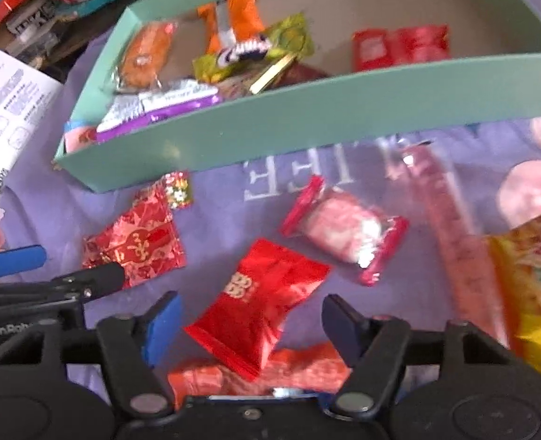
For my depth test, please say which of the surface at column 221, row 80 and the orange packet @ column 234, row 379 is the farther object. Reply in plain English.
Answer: The surface at column 221, row 80 is the more distant one.
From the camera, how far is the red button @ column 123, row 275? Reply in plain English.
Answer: I don't see the red button anywhere in the frame.
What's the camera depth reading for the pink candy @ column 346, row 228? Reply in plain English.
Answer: Its depth is about 0.186 m.
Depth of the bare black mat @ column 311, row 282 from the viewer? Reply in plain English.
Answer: The camera can't see the bare black mat from here.
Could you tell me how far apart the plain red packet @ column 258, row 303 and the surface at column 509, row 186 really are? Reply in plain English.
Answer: Estimated: 0.162 m.
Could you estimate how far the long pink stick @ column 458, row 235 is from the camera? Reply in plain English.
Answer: Roughly 0.162 m from the viewpoint.
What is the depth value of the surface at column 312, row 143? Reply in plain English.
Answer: About 0.228 m from the camera.
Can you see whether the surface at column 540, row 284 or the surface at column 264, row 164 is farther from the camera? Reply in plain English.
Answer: The surface at column 264, row 164 is further.
